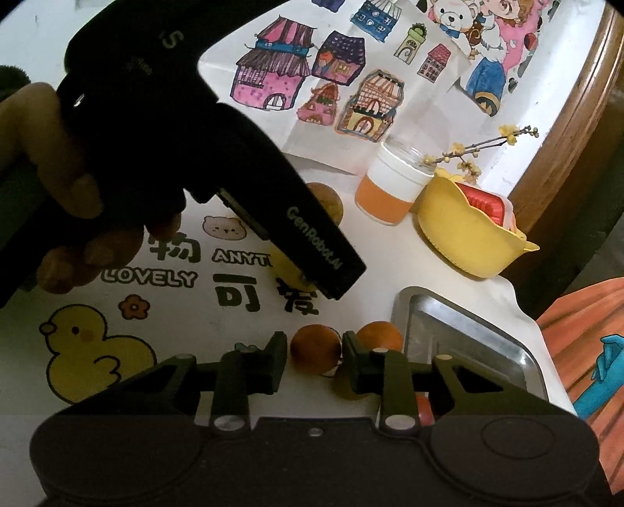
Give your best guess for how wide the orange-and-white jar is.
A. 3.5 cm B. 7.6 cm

B

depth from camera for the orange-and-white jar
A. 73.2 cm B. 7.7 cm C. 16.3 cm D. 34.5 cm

D

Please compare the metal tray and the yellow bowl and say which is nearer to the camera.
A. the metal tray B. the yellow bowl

A

